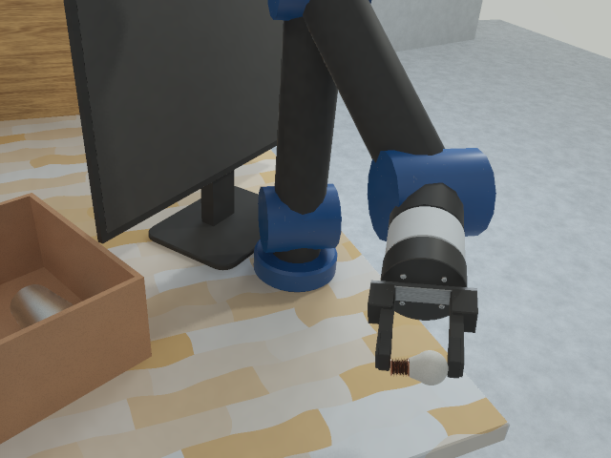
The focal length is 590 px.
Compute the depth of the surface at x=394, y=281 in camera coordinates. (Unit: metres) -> 0.504m
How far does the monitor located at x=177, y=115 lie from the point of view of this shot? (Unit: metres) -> 0.780m
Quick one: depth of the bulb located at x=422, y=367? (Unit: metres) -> 0.431m
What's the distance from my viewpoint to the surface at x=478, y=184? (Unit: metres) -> 0.580m
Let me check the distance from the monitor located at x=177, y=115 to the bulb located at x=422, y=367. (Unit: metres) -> 0.501m
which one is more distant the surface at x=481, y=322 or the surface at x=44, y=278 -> the surface at x=481, y=322
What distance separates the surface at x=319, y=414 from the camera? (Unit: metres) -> 0.657m
